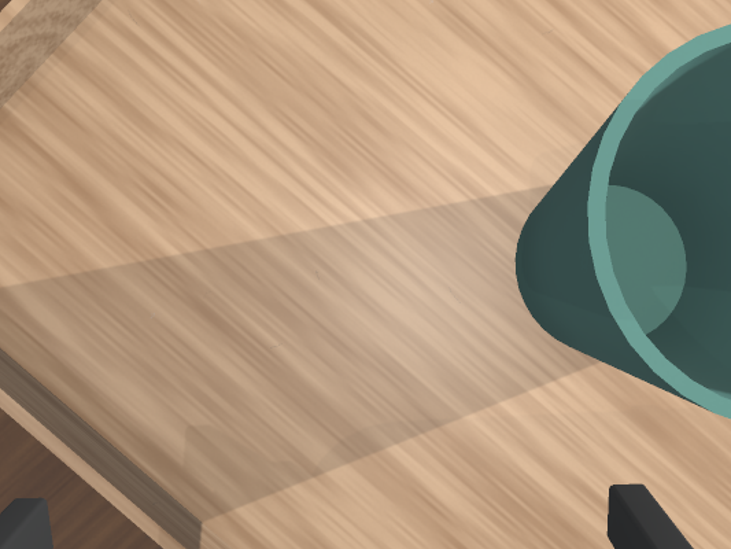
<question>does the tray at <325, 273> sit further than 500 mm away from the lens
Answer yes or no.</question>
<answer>no</answer>
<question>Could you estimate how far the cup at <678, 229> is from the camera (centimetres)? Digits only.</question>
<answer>20.0</answer>
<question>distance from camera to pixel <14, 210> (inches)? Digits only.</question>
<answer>7.5</answer>
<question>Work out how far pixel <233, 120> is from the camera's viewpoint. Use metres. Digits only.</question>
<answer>0.197</answer>
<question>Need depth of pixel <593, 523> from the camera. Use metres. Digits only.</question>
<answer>0.196</answer>
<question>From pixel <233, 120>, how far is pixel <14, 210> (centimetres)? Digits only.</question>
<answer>6.3</answer>
